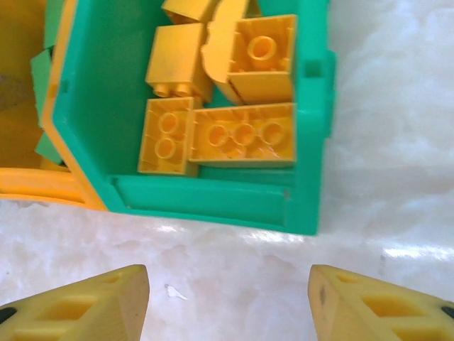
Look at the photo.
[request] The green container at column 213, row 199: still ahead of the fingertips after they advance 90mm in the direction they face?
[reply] no
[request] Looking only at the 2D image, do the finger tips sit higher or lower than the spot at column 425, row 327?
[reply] higher
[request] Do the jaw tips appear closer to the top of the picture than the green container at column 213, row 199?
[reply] no
